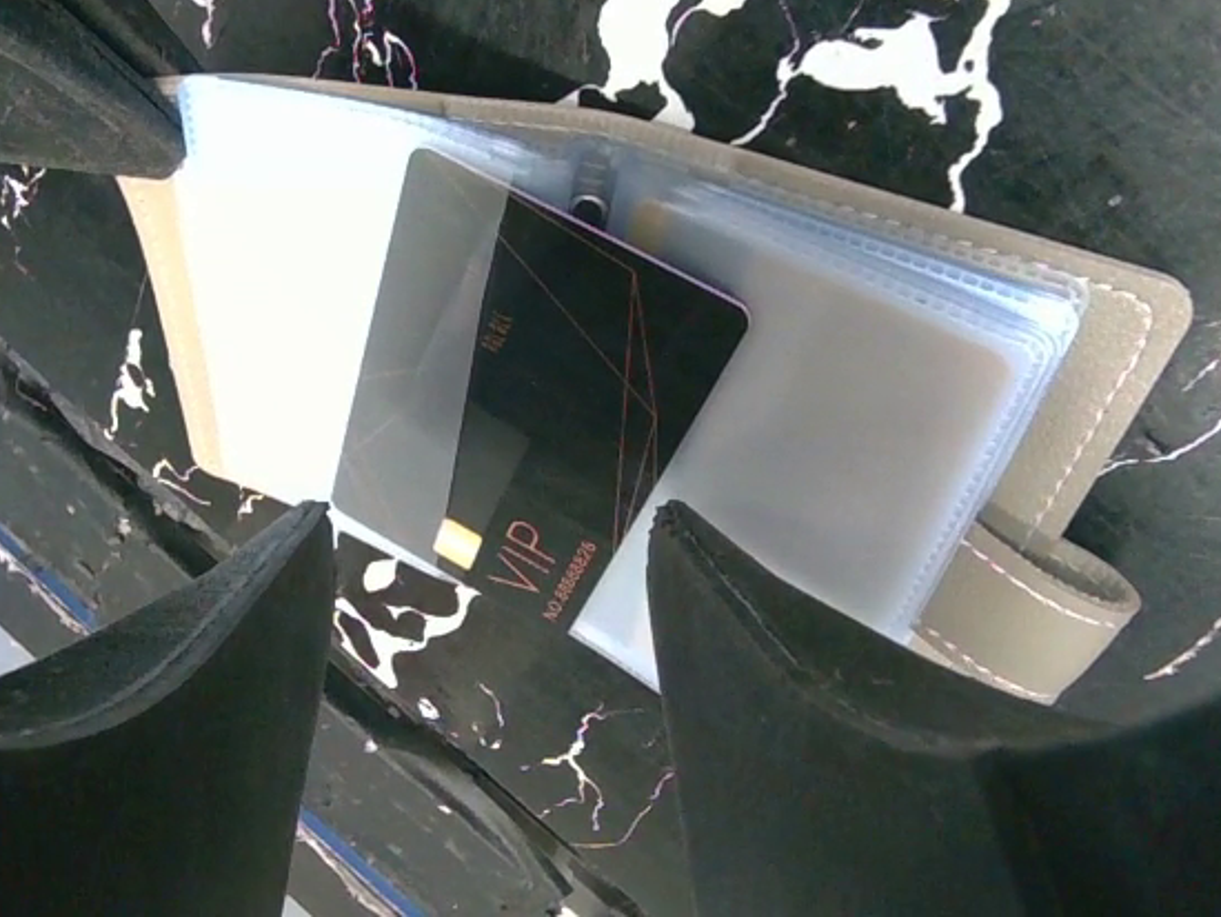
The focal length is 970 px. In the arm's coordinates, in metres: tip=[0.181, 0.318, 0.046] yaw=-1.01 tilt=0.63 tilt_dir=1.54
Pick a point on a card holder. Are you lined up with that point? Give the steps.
Card holder: at (1091, 407)
Where the gripper would land if it went straight down: (542, 460)
Gap right in the image ≈ 0.075 m
Gap up in the image ≈ 0.029 m
Image right, in the arm's axes = (cos(yaw), sin(yaw)) = (cos(-1.01), sin(-1.01)) = (0.532, -0.847)
Image up, in the arm's axes = (-sin(yaw), cos(yaw)) = (0.847, 0.532)
Move = gap right × image right + gap up × image up = 0.075 × (0.532, -0.847) + 0.029 × (0.847, 0.532) = (0.064, -0.048) m
Goal = tip + move = (0.181, 0.318) + (0.064, -0.048) = (0.245, 0.270) m
Distance to move = √(0.064² + (-0.048)²) = 0.080 m
Lined up (within 0.02 m)? 0.080 ≥ 0.02, so no
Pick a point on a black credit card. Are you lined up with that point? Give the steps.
Black credit card: at (580, 407)
Where the gripper would land if it went straight down: (542, 460)
Gap right in the image ≈ 0.007 m
Gap up in the image ≈ 0.013 m
Image right, in the arm's axes = (cos(yaw), sin(yaw)) = (cos(-1.01), sin(-1.01)) = (0.532, -0.847)
Image up, in the arm's axes = (-sin(yaw), cos(yaw)) = (0.847, 0.532)
Move = gap right × image right + gap up × image up = 0.007 × (0.532, -0.847) + 0.013 × (0.847, 0.532) = (0.015, 0.001) m
Goal = tip + move = (0.181, 0.318) + (0.015, 0.001) = (0.196, 0.319) m
Distance to move = √(0.015² + 0.001²) = 0.015 m
Lined up (within 0.02 m)? 0.015 < 0.02, so yes
